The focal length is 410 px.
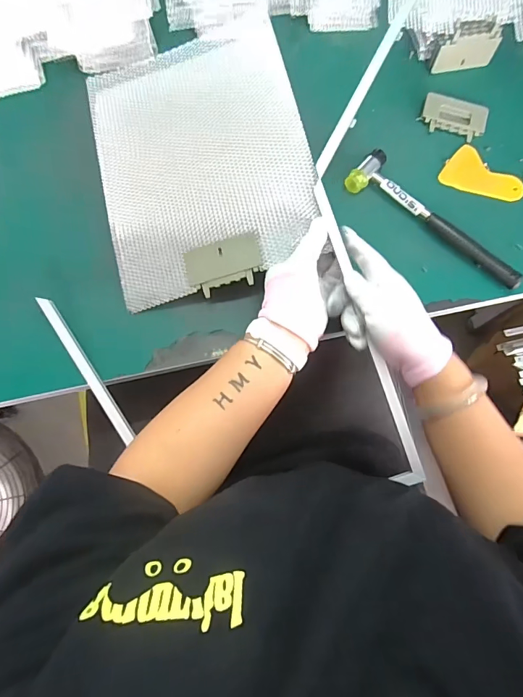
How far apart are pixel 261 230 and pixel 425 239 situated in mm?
209

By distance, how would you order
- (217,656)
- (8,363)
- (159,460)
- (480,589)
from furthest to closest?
(8,363), (159,460), (480,589), (217,656)

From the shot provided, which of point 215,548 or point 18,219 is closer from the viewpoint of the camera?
point 215,548

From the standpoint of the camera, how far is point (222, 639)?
206mm

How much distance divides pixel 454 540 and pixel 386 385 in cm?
17.1

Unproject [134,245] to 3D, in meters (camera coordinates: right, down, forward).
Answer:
(-0.151, -0.122, 0.492)

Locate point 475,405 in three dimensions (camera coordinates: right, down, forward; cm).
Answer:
(20.9, 5.6, 40.4)

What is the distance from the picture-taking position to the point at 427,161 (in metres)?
0.552

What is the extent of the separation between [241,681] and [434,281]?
45.5 centimetres

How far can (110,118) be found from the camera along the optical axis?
52.8cm

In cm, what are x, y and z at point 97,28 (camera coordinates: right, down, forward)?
(-22.0, -43.0, 55.6)

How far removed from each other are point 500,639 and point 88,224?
0.537m

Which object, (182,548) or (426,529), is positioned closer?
(182,548)

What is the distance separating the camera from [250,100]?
1.638ft

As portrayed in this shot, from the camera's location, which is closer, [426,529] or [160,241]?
[426,529]

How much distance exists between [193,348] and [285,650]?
32.6cm

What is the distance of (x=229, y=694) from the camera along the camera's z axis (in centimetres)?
18.5

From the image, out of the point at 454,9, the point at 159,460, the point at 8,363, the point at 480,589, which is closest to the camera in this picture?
the point at 480,589

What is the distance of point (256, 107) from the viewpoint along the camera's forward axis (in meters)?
0.495

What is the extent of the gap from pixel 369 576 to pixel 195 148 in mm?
481

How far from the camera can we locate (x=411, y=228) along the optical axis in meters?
0.517

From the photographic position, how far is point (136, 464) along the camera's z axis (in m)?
0.361

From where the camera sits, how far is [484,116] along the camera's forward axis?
556 millimetres
